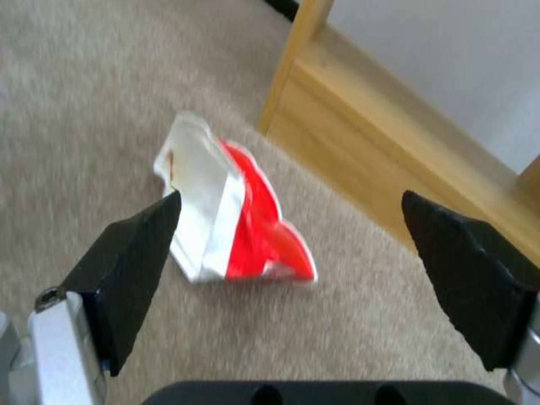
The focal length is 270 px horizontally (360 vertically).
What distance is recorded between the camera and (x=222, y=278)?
0.927 feet

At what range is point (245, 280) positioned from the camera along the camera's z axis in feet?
1.035
